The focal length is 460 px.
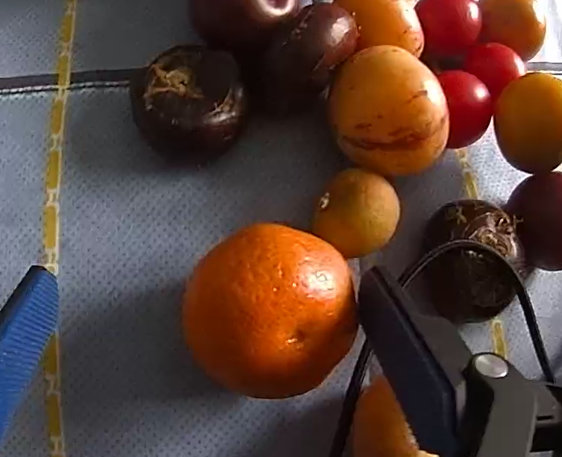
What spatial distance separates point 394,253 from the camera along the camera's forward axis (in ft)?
0.529

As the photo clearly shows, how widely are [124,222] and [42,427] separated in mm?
74

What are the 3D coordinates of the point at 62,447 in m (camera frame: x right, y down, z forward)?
(-0.064, 0.072, 0.121)

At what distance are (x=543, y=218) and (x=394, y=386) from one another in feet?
0.314

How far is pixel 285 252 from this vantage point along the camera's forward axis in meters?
0.110

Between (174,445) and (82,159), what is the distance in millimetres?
100

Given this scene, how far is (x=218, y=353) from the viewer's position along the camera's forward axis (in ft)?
0.352

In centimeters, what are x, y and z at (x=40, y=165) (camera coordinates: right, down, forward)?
(-8.2, -2.0, 14.1)

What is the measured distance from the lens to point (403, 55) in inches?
5.36

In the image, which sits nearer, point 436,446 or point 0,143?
point 436,446

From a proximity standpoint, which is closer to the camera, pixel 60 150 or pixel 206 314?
pixel 206 314

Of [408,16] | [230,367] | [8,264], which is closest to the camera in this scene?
[230,367]

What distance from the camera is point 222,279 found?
108 mm

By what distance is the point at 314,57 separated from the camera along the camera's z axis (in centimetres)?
13.5

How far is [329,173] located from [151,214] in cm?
6.4

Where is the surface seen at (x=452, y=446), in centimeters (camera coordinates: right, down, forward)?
(3.1, 3.8, 7.0)

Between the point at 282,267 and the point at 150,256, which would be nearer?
the point at 282,267

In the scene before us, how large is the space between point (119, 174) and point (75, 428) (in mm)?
86

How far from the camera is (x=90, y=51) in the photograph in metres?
0.156

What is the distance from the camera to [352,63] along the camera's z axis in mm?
140

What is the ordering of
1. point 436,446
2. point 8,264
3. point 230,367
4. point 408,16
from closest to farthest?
1. point 436,446
2. point 230,367
3. point 8,264
4. point 408,16

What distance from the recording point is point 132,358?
133mm

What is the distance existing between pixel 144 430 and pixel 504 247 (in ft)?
0.429
